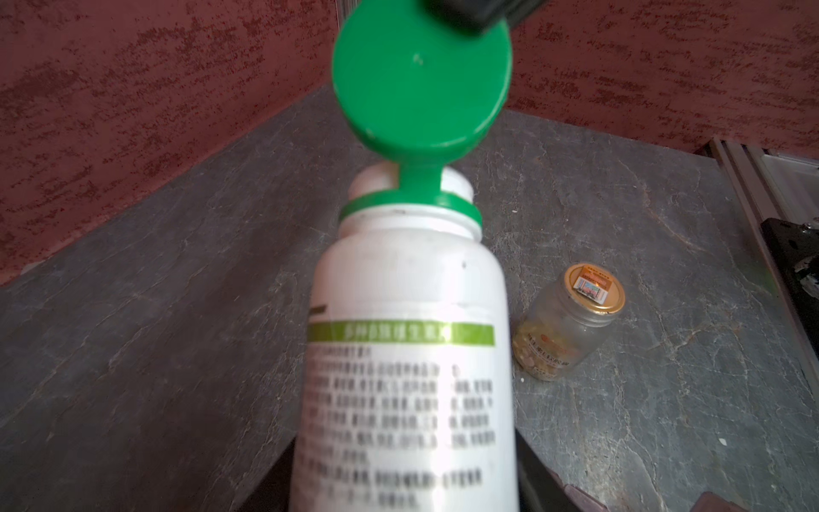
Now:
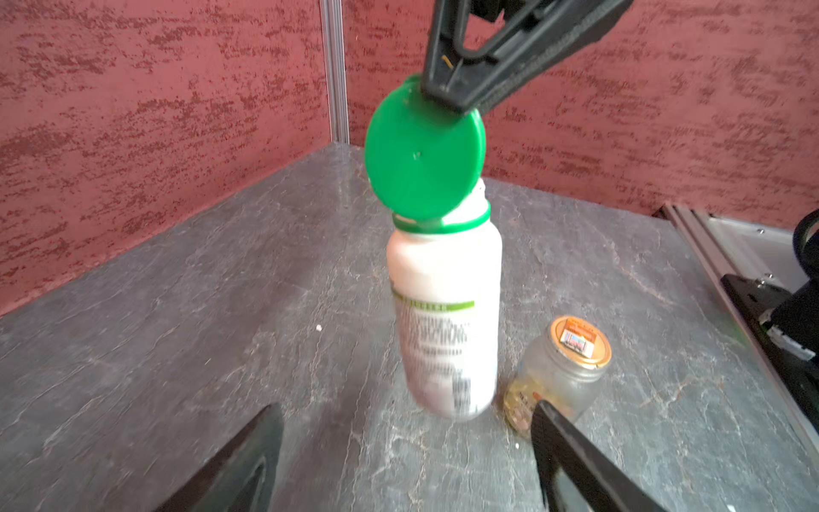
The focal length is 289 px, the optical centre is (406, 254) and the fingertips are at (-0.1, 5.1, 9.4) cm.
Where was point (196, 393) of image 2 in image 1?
[229, 325]
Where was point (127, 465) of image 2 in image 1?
[178, 382]
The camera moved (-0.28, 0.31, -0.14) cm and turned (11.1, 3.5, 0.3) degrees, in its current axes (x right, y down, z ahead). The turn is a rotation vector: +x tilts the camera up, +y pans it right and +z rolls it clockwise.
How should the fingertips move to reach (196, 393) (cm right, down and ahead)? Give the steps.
Same point in image 1: (229, 325)
Lens distortion: small
Without the rotation = (229, 325) rotated by (-11.1, -3.5, -0.3) degrees = (190, 394)
Disparity in x = 190 − 196 = -6 px, too small to triangulate
Estimated depth ≈ 23.9 cm
Right of the camera ≈ -17.4 cm
Down from the camera ≈ 10.8 cm
From the fingertips = (right, down, depth) − fingertips = (-17.4, 10.8, 23.9) − (-0.1, 5.1, 9.4) = (-17.3, 5.7, 14.5) cm
Between the fingers? no
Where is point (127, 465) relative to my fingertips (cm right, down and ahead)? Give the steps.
Same point in image 1: (178, 382)
Lens distortion: small
Without the rotation = (178, 382) rotated by (-11.1, -3.5, -0.3) degrees = (118, 468)
Disparity in x = 118 − 127 = -9 px, too small to triangulate
Estimated depth ≈ 20.0 cm
Right of the camera ≈ -19.4 cm
Down from the camera ≈ 13.7 cm
From the fingertips = (right, down, depth) − fingertips = (-19.4, 13.7, 20.0) − (-0.1, 5.1, 9.4) = (-19.3, 8.6, 10.6) cm
Between the fingers? no
